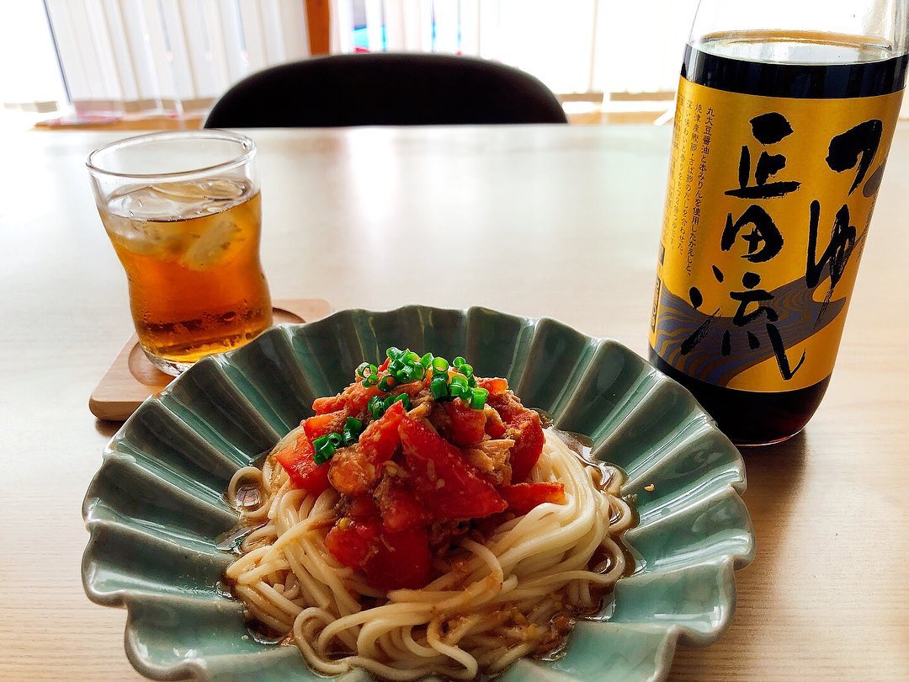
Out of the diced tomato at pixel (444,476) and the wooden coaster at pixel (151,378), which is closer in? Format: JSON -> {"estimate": "diced tomato"}
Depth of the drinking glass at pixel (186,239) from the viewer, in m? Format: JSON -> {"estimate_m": 0.455}
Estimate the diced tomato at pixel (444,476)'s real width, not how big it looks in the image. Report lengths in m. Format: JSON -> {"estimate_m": 0.019}
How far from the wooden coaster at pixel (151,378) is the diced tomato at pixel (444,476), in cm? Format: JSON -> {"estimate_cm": 16.7}
